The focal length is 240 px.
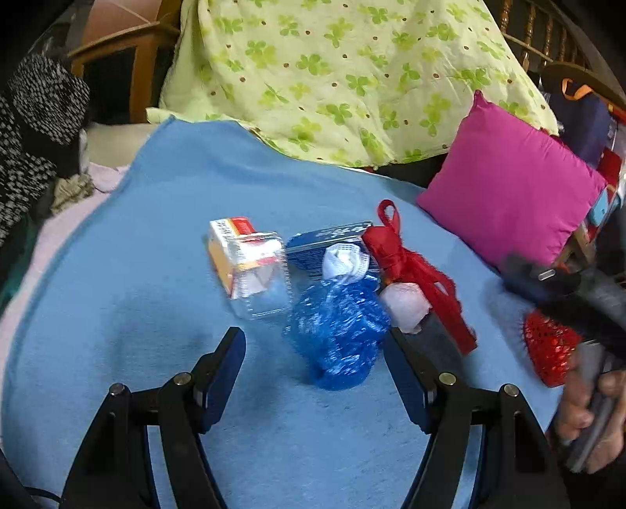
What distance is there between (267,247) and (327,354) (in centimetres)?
13.3

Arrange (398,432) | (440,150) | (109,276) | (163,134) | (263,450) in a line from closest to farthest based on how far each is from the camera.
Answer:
(263,450) < (398,432) < (109,276) < (163,134) < (440,150)

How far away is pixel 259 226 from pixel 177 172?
0.24 m

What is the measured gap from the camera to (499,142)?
13.64 inches

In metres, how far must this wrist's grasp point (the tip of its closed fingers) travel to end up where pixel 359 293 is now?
0.07

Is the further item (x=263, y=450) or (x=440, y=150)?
(x=440, y=150)

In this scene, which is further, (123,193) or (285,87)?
(285,87)

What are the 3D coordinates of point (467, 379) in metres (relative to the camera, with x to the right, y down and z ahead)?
(0.179, 0.127, 0.214)

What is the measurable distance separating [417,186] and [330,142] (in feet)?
1.09

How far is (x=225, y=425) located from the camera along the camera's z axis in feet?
0.47

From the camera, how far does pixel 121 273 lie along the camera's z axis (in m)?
0.21

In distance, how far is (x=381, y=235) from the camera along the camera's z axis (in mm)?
213

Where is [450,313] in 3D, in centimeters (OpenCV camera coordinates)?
(11.4, 3.6, 17.4)

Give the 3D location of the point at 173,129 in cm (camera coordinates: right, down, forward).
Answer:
(-33.4, -33.3, 43.3)

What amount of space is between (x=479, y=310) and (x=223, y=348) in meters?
0.38

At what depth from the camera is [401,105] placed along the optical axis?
2.225ft

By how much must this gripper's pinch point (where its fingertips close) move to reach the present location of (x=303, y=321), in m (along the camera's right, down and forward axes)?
(-0.006, 0.004, 0.043)

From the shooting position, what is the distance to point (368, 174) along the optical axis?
2.216 ft

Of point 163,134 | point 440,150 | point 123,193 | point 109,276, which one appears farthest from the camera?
point 440,150

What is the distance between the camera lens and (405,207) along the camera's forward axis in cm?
52.7

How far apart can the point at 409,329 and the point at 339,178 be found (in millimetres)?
429

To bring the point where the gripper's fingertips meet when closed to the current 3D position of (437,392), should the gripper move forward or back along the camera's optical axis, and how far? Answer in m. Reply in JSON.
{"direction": "back", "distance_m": 0.061}

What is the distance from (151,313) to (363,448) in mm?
228

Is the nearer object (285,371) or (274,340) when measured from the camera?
(285,371)

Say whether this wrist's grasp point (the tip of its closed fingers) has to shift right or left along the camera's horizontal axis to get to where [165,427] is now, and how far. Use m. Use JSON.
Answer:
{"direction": "left", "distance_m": 0.043}

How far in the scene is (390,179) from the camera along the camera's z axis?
0.70 m

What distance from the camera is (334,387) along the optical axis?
16.2cm
